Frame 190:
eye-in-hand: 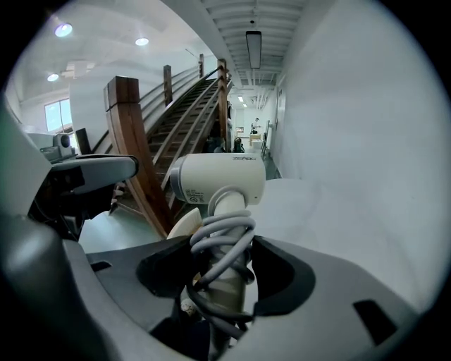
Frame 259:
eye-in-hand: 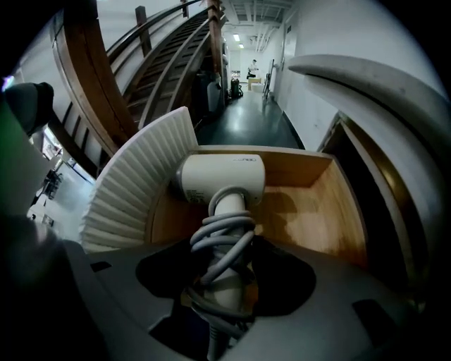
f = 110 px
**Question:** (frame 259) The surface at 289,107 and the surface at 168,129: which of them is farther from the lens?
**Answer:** the surface at 289,107

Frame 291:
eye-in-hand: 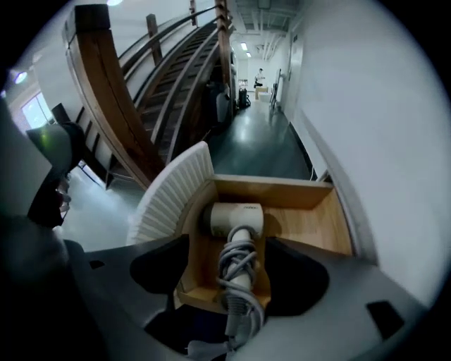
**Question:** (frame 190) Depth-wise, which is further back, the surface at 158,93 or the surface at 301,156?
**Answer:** the surface at 158,93

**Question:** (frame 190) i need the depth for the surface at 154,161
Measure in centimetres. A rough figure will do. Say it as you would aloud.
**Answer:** sixty-eight centimetres

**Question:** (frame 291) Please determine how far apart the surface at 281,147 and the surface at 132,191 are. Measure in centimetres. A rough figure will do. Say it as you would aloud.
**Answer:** two hundred six centimetres

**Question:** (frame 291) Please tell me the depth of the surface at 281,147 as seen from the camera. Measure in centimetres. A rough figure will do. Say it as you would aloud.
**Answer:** one hundred thirty-two centimetres

